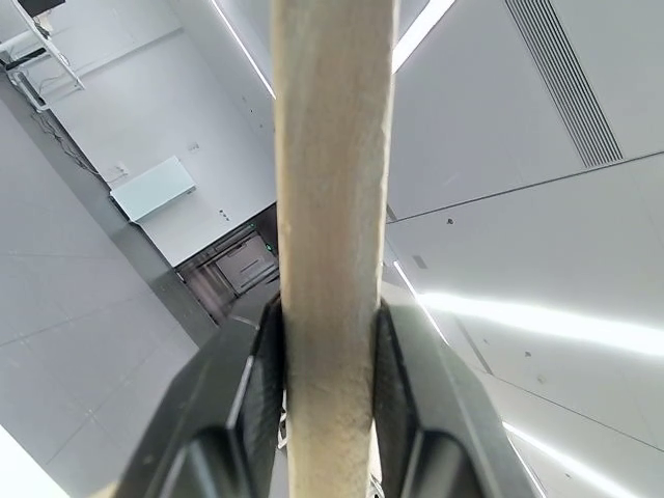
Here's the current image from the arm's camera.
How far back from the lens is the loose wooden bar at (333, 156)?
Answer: It's 65 mm away.
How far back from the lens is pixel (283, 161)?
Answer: It's 65 mm away.
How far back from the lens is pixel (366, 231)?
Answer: It's 68 mm away.
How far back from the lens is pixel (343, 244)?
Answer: It's 68 mm away.
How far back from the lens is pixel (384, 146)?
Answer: It's 66 mm away.
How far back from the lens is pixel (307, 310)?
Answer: It's 72 mm away.
